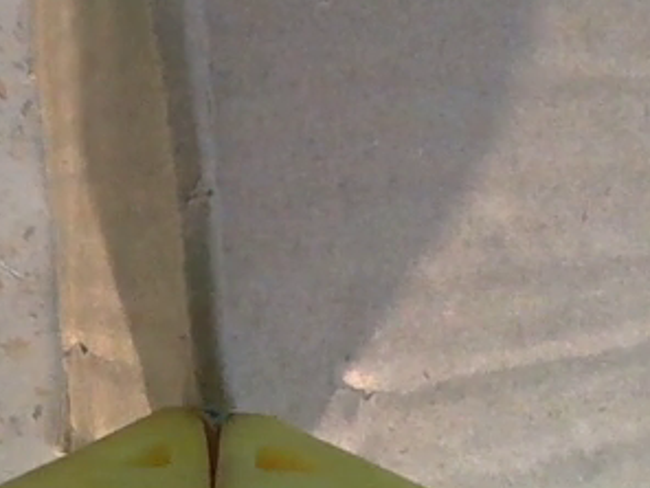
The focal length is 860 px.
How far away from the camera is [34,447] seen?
0.127 metres

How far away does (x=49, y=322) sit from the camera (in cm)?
12.9

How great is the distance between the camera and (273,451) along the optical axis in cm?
8.5

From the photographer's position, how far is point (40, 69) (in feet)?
0.416

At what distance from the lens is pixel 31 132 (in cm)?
12.8

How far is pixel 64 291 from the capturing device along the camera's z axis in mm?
128

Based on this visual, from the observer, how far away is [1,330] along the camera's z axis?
4.84 inches

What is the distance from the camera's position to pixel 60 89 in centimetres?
12.2
